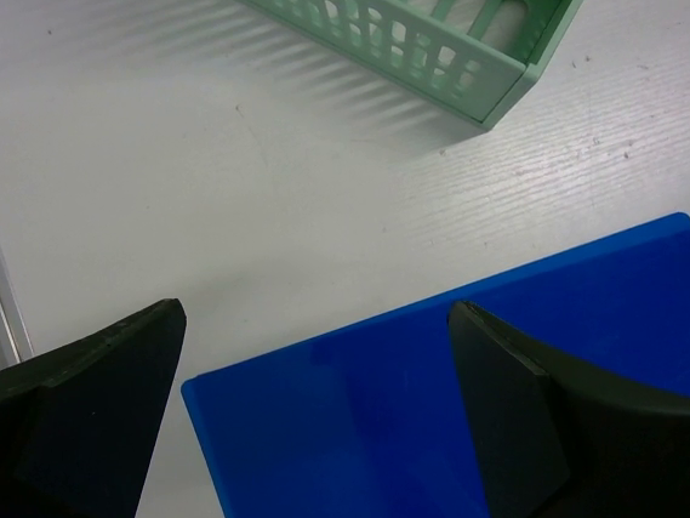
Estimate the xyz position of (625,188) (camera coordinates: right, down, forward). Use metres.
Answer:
(0.156, -0.039, 0.265)

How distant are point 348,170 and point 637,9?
0.180 meters

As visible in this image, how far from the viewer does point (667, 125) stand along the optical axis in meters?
0.261

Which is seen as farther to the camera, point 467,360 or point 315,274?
point 315,274

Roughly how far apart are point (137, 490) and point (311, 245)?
0.594ft

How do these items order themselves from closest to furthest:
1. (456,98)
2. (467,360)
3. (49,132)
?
(467,360) < (456,98) < (49,132)

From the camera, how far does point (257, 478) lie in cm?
28.8

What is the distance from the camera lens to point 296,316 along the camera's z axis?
28.4 centimetres

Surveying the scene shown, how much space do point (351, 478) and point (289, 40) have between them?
263 millimetres

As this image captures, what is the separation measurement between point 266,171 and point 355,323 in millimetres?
105

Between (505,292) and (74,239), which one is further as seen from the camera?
(74,239)

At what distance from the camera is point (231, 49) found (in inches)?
11.06

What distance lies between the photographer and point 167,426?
294 millimetres

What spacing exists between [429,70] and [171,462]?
27.5 centimetres

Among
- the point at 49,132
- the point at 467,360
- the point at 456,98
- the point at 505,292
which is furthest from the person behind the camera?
the point at 49,132

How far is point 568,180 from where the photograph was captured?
0.267 meters

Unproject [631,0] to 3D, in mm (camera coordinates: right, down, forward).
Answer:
(157, -142, 261)

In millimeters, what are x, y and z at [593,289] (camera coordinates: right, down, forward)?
(139, 17, 267)

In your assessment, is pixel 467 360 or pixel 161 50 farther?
pixel 161 50

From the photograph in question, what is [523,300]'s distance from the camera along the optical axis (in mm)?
271

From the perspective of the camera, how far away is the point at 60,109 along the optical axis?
29.2 cm

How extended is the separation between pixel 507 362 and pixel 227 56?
0.830ft

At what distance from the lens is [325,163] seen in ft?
0.916
